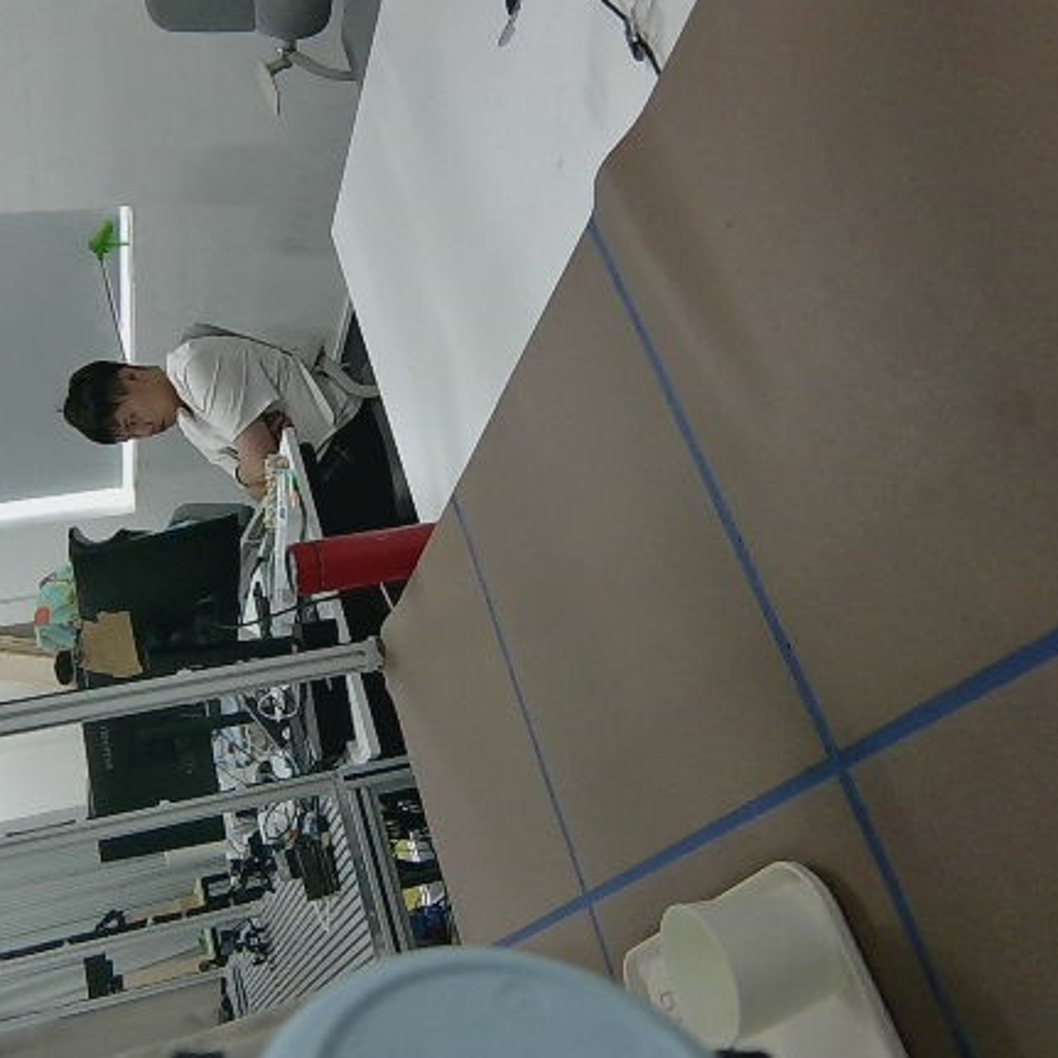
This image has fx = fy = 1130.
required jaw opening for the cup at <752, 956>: 10.0 cm
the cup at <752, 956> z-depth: 60.5 cm
